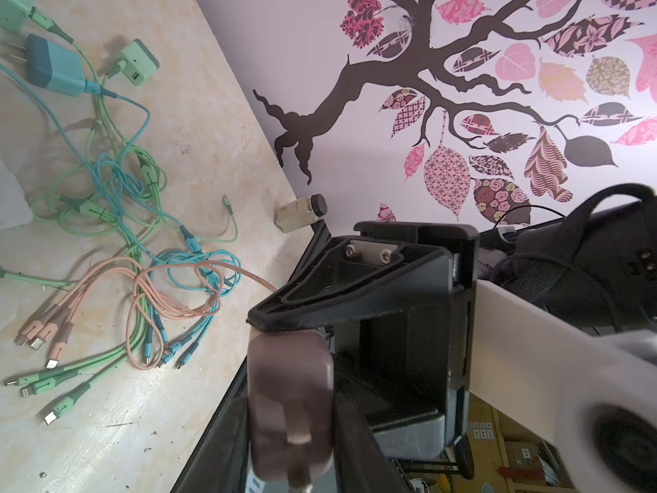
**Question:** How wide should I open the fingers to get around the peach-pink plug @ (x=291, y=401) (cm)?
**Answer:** 2.5 centimetres

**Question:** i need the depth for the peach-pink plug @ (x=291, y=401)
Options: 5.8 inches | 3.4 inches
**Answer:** 3.4 inches

